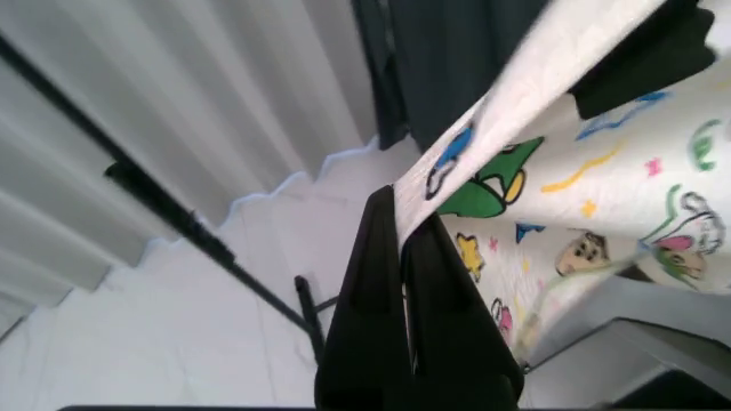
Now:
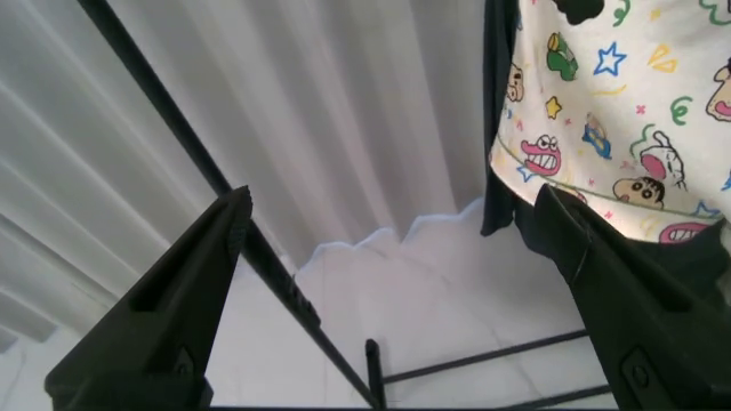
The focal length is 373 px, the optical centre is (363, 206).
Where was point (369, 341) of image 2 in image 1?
[297, 278]
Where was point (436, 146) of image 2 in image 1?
[331, 80]
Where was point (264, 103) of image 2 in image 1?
[137, 51]
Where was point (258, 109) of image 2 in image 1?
[132, 59]
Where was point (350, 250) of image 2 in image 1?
[266, 199]
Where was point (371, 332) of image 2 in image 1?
[298, 269]
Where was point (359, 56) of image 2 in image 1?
out of view
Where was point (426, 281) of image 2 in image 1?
[344, 213]
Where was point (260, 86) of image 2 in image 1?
[128, 32]
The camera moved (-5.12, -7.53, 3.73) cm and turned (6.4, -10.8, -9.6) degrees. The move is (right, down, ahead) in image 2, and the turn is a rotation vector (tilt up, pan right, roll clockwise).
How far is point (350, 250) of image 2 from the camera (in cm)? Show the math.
Match in image 1: (266, 199)
Lens distortion: small
With the camera's turn undone = (266, 199) rotated by (-6.4, 10.8, 9.6) degrees = (337, 230)
Shift in y = 230 - 250 = -20 px
Pixels from centre = 230 - 206 = 24 px
Depth = (focal length · move down - pixels from centre · move ahead) / shift = (373 · (-7.53) - 24 · 3.73) / (-20) = (-2808.69 - 89.52) / (-20) = -2898.21 / (-20) = 144.9 cm
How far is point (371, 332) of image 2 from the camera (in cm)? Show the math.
Match in image 1: (298, 269)
Lens distortion: small
With the camera's turn undone = (298, 269) rotated by (-6.4, 10.8, 9.6) degrees = (355, 305)
Shift in y = 305 - 332 = -27 px
Pixels from centre = 305 - 206 = 99 px
Depth = (focal length · move down - pixels from centre · move ahead) / shift = (373 · (-7.53) - 99 · 3.73) / (-27) = (-2808.69 - 369.27) / (-27) = -3177.96 / (-27) = 117.7 cm
